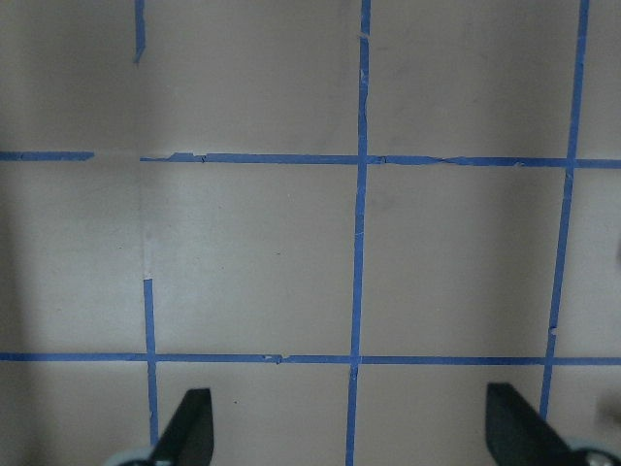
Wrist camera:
The surface at [590, 320] lies at a distance from the surface at [31, 258] of about 67.0 cm.
The camera sees the surface at [510, 151] at a depth of 51.0 cm.
Looking through the camera, the surface at [31, 258] is about 52.3 cm away.
The direct distance between the surface at [510, 151] and the surface at [278, 234] works out to 28.1 cm.
The estimated depth of the surface at [278, 234] from the camera is 52.2 cm.
The straight-line distance between the surface at [303, 29] and the surface at [438, 74] is 15.6 cm.
